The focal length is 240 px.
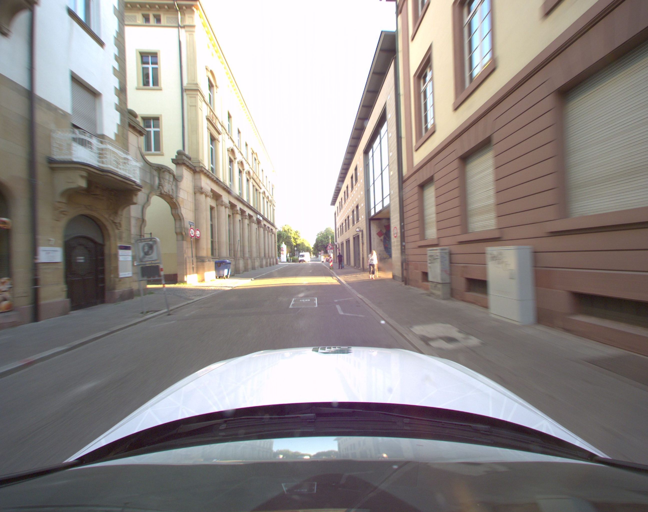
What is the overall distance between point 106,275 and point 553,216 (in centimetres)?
1269

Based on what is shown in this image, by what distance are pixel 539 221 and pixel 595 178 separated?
0.95 metres

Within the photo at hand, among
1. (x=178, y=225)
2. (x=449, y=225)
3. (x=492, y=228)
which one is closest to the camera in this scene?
(x=492, y=228)

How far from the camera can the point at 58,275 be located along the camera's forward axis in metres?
6.74

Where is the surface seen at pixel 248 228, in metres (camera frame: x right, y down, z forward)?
(-9.39, -3.07, 28.55)

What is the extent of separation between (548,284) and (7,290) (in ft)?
38.3

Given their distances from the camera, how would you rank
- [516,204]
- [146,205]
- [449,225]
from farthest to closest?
[146,205], [449,225], [516,204]

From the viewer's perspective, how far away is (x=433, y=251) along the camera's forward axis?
7.73 meters

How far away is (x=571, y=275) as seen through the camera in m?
3.91

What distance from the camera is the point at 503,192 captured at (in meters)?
5.29

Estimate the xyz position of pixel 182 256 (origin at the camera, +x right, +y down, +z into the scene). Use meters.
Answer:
(-8.51, 0.13, 14.14)

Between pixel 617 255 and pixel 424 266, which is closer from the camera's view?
pixel 617 255

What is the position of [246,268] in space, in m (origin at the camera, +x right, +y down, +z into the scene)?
(-8.73, 1.46, 25.71)

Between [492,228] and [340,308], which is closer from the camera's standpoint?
[492,228]

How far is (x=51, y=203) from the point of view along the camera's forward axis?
6.64m

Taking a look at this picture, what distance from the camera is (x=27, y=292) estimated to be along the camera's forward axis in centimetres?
605

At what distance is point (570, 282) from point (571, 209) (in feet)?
4.07

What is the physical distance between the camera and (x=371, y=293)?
375 inches

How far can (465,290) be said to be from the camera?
6.71 m

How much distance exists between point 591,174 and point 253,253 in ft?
92.7

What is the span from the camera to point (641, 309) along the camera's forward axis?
10.6 feet

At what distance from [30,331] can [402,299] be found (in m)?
9.26

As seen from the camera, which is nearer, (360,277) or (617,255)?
(617,255)
